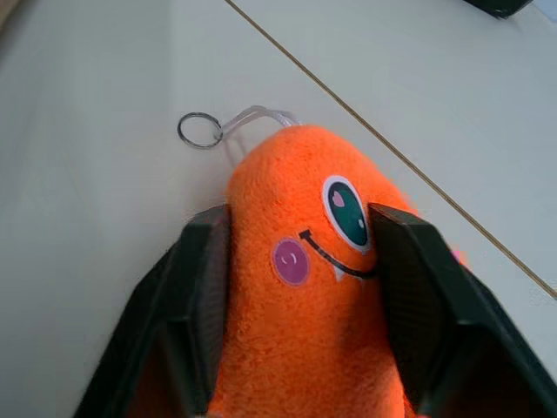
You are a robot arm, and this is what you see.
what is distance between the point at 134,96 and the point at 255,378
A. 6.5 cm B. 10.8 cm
B
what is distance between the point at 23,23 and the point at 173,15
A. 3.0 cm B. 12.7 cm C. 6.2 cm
C
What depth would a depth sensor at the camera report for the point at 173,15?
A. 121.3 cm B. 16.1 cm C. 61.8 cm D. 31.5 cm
B
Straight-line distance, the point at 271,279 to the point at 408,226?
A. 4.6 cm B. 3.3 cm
B
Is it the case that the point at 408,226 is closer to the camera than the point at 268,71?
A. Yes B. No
A
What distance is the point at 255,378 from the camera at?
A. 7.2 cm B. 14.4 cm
A
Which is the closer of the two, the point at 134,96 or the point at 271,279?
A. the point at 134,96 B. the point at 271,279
B
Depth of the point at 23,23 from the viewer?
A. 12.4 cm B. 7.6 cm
A
